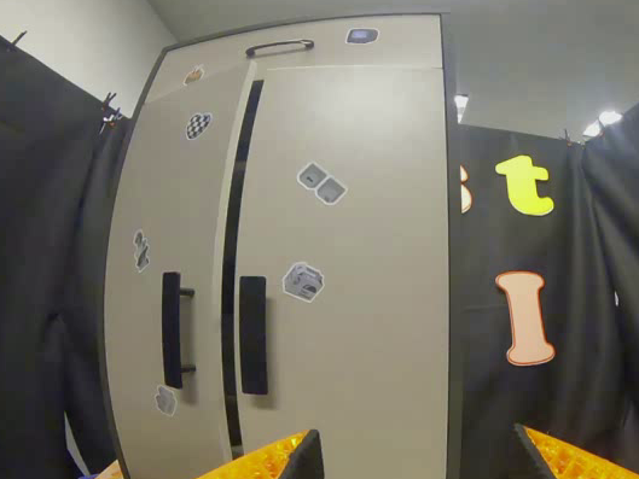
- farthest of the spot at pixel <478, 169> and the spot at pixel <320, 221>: The spot at pixel <478, 169>
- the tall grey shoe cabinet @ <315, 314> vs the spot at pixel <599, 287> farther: The spot at pixel <599, 287>
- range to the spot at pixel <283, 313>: 44.8 centimetres
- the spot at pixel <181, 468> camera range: 43.9 centimetres
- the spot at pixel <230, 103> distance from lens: 55.1 centimetres
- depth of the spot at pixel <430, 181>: 45.5 centimetres
